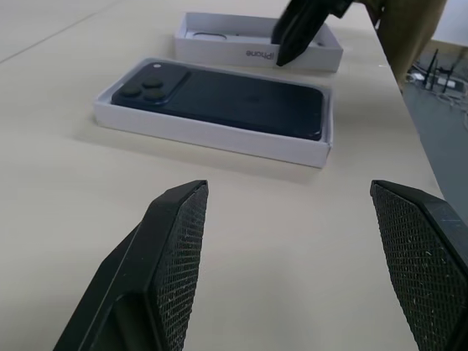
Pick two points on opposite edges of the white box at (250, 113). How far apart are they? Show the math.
Actual size ≈ 16.9 cm
Edge pixels: (108, 87), (332, 129)
Size in the image = sqrt((332 - 108)^2 + (129 - 87)^2) = 228 px
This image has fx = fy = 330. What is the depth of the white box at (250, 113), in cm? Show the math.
Distance from the camera = focal length * actual size / size in the image = 330 * 16.9 / 228 = 24.5 cm
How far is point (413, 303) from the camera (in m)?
0.075
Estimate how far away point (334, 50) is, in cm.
35.7
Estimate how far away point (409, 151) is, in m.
0.268
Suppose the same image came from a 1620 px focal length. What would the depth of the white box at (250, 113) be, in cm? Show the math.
Distance from the camera = focal length * actual size / size in the image = 1620 * 16.9 / 228 = 120.1 cm
